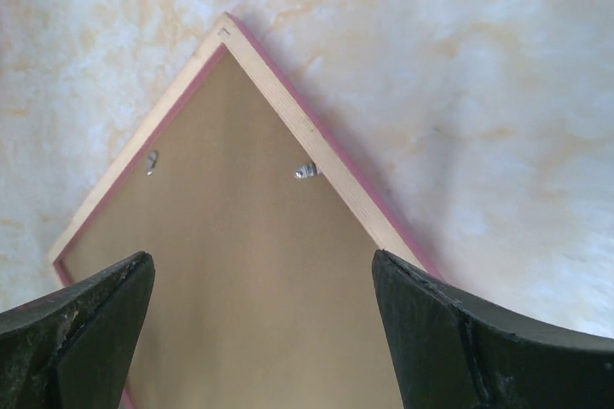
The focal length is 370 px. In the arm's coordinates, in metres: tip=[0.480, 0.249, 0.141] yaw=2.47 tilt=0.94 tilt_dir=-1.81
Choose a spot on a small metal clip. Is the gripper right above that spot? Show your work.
Small metal clip: at (308, 170)
Going straight down, the gripper lands at: (350, 230)
Offset right in the image ≈ -0.030 m
Offset up in the image ≈ 0.040 m
Image right, in the arm's axes = (cos(yaw), sin(yaw)) = (cos(2.47), sin(2.47)) = (-0.783, 0.622)
Image up, in the arm's axes = (-sin(yaw), cos(yaw)) = (-0.622, -0.783)
Move = offset right · image right + offset up · image up = -0.030 · (-0.783, 0.622) + 0.040 · (-0.622, -0.783) = (-0.001, -0.050) m
Target = tip + move = (0.480, 0.249) + (-0.001, -0.050) = (0.479, 0.199) m
Length of the move = √((-0.001)² + (-0.050)²) = 0.050 m
Lined up (within 0.02 m)? 0.050 ≥ 0.02, so no
